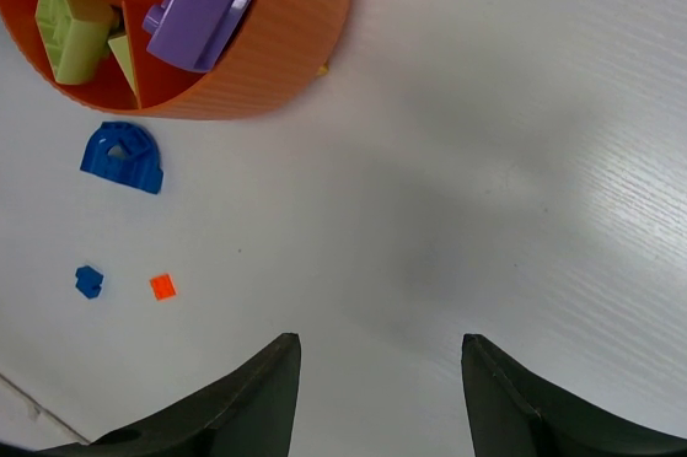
1. In this wrist camera shot, should the round orange tray seen at (288, 35) be moved to the right or to the left to line up with the gripper?
right
2. Out of reach or not: with a 7.6 centimetres straight-line reach from the fingertips, is the purple lego seen at (196, 21) out of reach? True or false?
true
